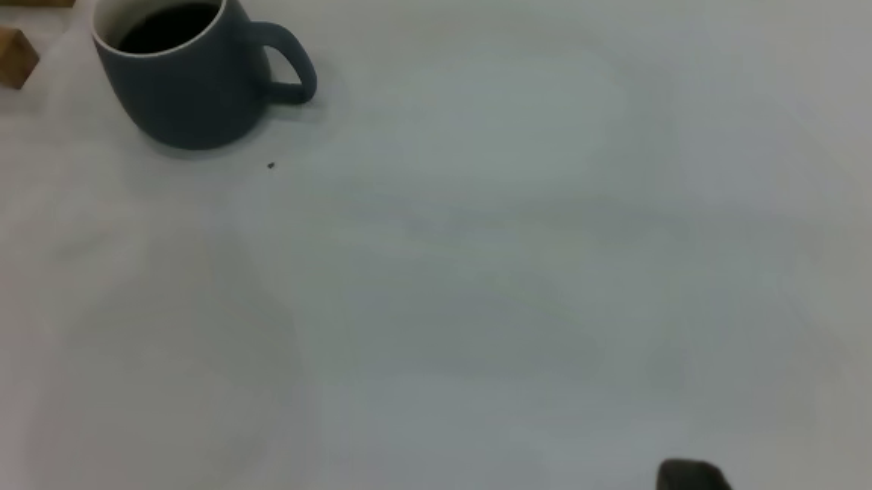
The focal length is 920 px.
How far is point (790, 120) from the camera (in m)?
0.597
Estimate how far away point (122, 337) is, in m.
0.541
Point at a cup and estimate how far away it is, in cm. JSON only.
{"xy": [190, 75], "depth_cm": 54.6}
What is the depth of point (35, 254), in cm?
57.2
